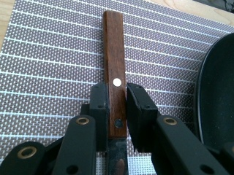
1. Report the point-to-point distance between the black pan at 229,90 and the striped placemat at 50,73. Reply in plain English.
It comes to 6.2 in.
2. In the actual world, the knife at 113,54 is how far from the surface at 150,43? Reply in plain English.
About 2.5 in, straight-line.
3. Compute the norm of the vector from the surface at 107,68 to the surface at 8,41. Reply in plain English.
That's roughly 2.8 in.
4. What's the depth of the surface at 167,38 in this frame? Reply in plain English.
Estimated at 6.5 in.
5. What distance separates the surface at 124,28 from the surface at 145,143? Reply in plain English.
Around 4.2 in.
6. Find the depth of the black pan at 229,90. Reply in plain English.
6.1 in, roughly.
